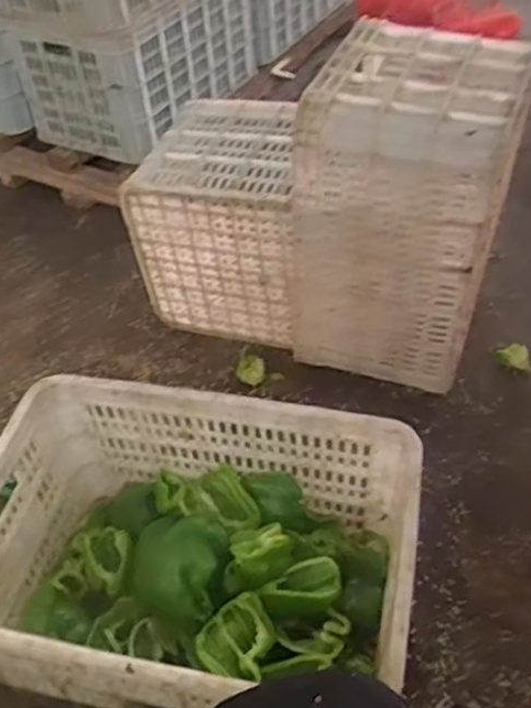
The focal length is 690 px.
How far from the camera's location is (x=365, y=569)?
91.1cm

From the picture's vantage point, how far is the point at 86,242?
162.0cm

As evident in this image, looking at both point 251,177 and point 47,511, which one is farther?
point 251,177

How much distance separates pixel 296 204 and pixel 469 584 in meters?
0.623

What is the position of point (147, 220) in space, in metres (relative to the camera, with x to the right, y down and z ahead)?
(-0.207, -0.233, 1.215)

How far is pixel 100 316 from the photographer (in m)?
1.417

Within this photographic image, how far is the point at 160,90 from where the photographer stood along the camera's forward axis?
1.542 meters

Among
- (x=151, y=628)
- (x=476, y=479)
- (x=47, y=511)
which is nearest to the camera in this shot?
(x=151, y=628)

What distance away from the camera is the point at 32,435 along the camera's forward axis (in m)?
0.912

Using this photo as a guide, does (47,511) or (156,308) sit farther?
(156,308)

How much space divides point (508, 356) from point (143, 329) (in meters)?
0.710

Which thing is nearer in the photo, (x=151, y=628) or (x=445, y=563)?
(x=151, y=628)

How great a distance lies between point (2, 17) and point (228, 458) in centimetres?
112.5

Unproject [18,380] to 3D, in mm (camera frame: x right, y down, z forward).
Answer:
(-474, 51, 1317)

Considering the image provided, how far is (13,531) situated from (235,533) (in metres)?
0.290

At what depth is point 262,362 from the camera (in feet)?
4.234

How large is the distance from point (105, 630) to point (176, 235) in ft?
2.171

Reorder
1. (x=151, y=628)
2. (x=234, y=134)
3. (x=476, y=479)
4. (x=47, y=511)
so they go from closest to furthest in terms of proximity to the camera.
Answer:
1. (x=151, y=628)
2. (x=47, y=511)
3. (x=476, y=479)
4. (x=234, y=134)

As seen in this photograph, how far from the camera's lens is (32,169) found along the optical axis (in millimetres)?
1751

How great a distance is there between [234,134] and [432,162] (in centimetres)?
41.4

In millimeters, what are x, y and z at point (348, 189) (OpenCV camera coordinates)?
(124, -244, 1043)

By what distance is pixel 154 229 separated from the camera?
4.019 ft

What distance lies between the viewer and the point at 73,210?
5.588 feet
